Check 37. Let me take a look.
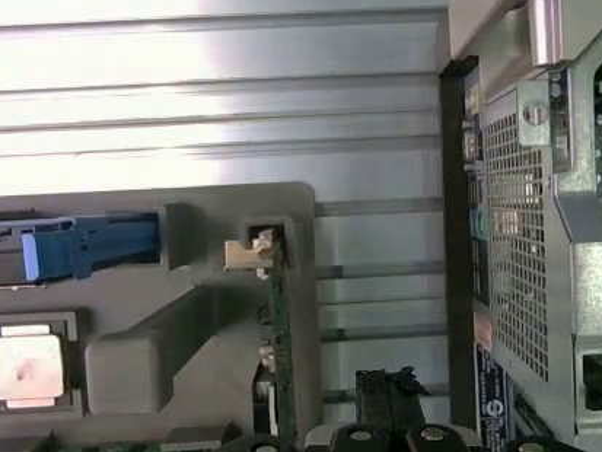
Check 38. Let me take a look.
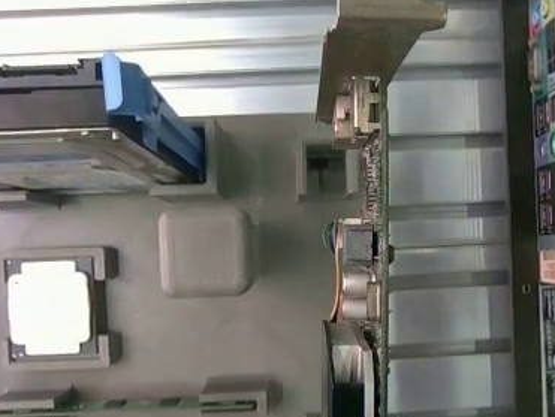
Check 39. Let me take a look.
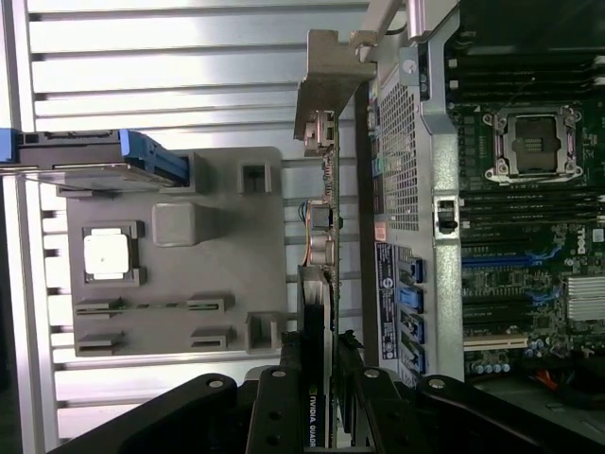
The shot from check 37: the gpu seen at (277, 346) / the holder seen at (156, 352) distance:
7.8 cm
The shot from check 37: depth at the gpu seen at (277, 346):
28.7 cm
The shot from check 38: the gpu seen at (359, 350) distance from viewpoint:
13.9 cm
